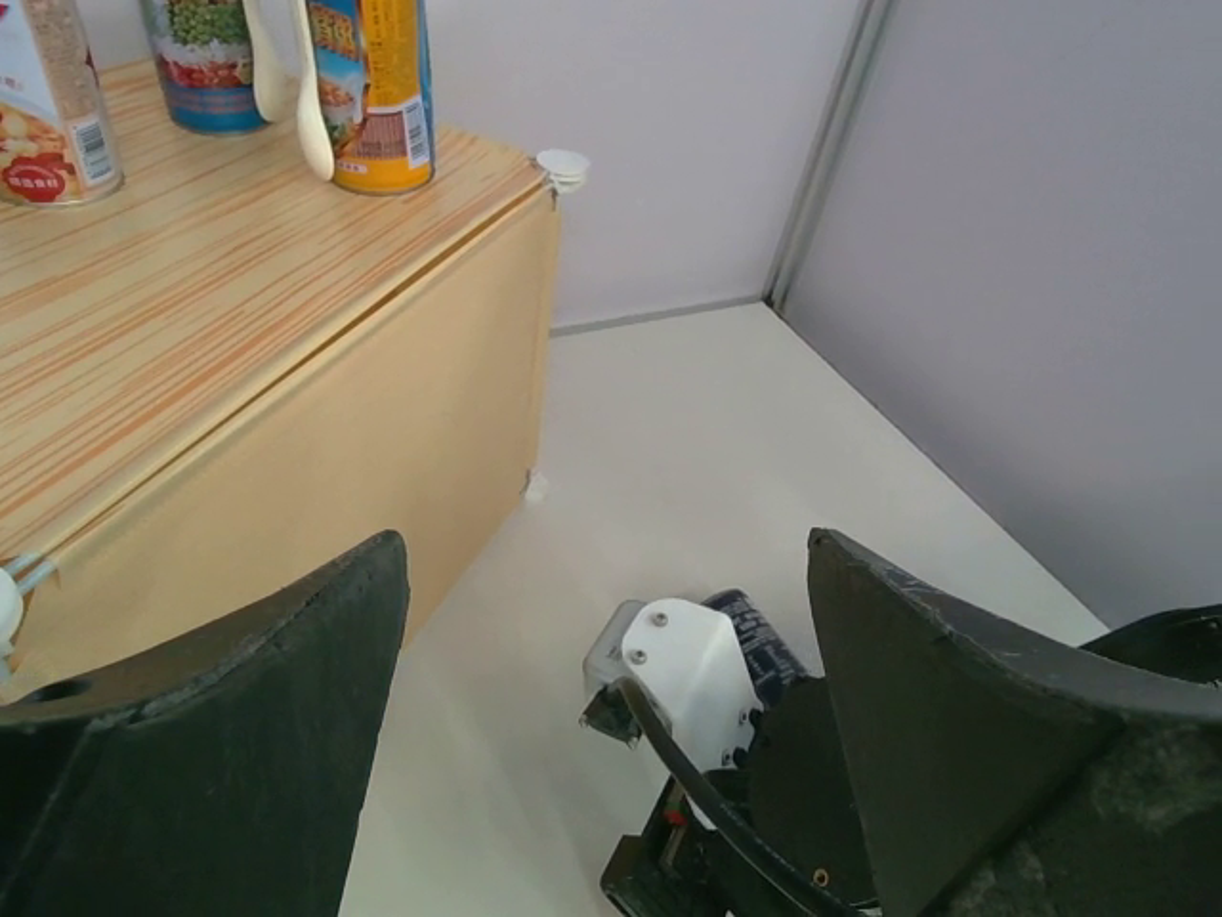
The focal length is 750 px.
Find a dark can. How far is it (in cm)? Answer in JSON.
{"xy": [197, 37], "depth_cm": 42.3}
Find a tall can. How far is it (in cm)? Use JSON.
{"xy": [371, 42], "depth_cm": 37.7}
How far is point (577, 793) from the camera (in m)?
0.507
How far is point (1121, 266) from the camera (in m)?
0.666
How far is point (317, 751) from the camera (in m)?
0.104
